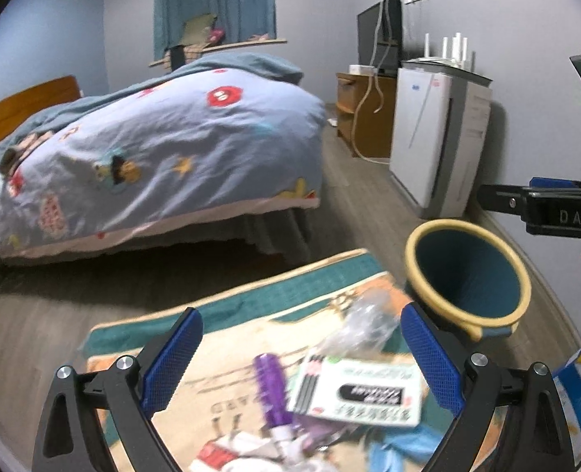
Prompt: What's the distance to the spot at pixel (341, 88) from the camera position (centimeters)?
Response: approximately 144.3 cm

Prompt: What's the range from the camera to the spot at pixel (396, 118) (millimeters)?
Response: approximately 982 mm

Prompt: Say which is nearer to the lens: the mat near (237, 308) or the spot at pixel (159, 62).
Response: the mat near (237, 308)

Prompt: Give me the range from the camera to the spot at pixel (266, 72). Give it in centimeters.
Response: approximately 58.6 cm

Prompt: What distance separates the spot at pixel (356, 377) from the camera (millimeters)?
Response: approximately 218 mm

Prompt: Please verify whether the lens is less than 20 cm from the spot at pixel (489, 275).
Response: no

